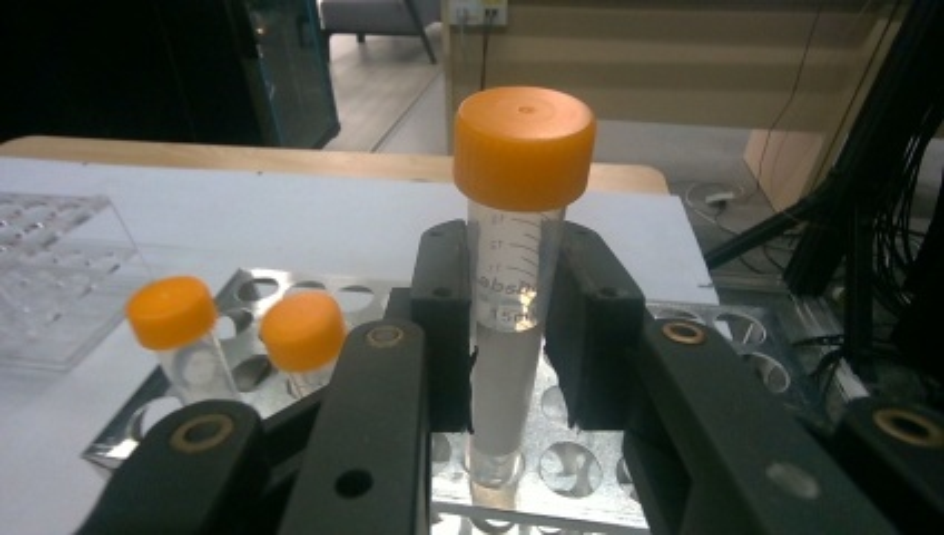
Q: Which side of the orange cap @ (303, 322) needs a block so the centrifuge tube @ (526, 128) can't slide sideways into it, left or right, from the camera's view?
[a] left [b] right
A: [b] right
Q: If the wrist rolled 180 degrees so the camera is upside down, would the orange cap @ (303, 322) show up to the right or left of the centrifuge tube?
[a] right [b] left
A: [a] right
